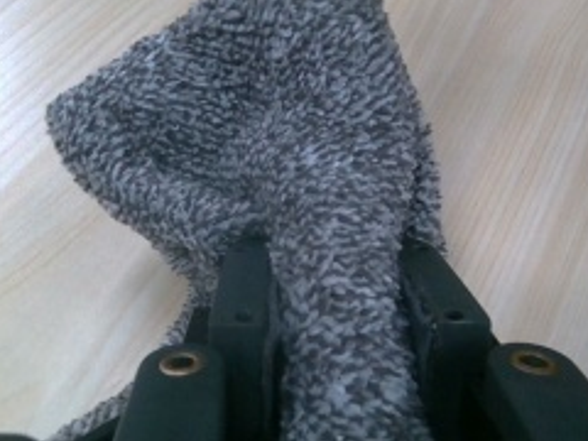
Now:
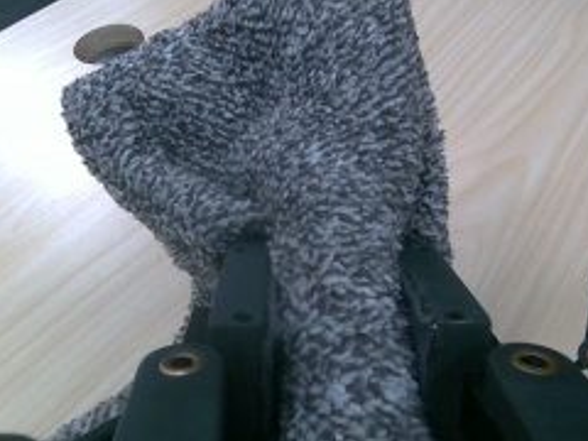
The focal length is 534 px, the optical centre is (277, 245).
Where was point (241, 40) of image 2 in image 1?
moved
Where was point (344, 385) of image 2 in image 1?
moved
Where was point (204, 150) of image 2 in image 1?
moved
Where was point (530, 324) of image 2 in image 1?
hidden
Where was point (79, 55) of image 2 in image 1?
out of view
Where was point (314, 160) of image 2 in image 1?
moved
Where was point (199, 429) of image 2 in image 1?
on the gripper
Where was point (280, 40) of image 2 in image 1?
moved
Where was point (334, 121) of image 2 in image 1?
moved
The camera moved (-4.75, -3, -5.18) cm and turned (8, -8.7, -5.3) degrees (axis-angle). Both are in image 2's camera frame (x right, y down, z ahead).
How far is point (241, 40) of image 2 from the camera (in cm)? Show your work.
Match in image 1: it moved, so can't triangulate
Depth ≈ 11.0 cm
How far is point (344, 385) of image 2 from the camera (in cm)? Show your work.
Match in image 1: it moved, so can't triangulate
Depth ≈ 7.4 cm
